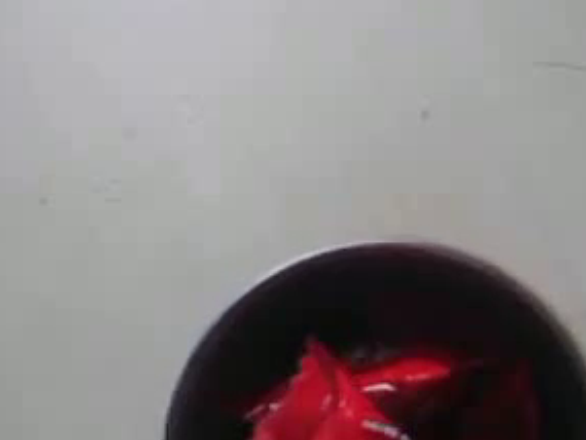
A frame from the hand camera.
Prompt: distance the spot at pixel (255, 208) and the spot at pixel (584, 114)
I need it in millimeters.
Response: 78

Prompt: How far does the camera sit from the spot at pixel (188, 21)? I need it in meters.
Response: 0.25

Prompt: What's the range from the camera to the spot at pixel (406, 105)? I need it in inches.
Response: 9

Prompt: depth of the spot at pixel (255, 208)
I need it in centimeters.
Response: 24

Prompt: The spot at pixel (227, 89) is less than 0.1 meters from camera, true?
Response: no

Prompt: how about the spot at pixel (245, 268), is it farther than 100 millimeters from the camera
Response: yes

